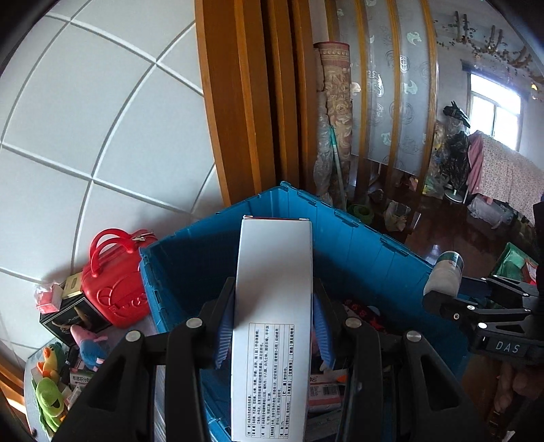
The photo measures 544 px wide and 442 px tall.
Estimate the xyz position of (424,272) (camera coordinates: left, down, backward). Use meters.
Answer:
(-0.271, 0.075, -0.293)

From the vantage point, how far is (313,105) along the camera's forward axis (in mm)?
802

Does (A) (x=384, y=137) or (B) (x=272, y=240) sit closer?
(B) (x=272, y=240)

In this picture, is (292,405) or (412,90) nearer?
(292,405)

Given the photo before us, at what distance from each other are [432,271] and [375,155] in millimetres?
1298

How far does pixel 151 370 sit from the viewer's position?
61mm

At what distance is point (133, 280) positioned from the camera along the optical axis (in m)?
0.49

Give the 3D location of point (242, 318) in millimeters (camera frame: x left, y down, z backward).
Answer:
(15, 44, -99)

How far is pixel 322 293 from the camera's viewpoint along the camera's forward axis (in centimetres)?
10.0

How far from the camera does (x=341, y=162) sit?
109.2cm

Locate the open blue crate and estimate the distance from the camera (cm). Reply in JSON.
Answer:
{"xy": [367, 245], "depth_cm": 38.7}

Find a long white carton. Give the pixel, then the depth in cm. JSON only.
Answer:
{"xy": [275, 306], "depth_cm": 10.1}

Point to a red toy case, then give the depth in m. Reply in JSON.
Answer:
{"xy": [112, 289], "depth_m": 0.442}

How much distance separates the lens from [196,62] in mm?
516

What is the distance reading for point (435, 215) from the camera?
2148mm

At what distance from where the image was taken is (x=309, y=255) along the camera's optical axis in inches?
4.34

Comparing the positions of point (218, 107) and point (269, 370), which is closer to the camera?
point (269, 370)

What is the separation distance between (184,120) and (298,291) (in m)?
0.73

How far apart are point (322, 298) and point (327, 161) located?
1.02 metres

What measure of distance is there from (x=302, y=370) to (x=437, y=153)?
385.3 centimetres

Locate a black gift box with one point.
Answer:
[68, 316]
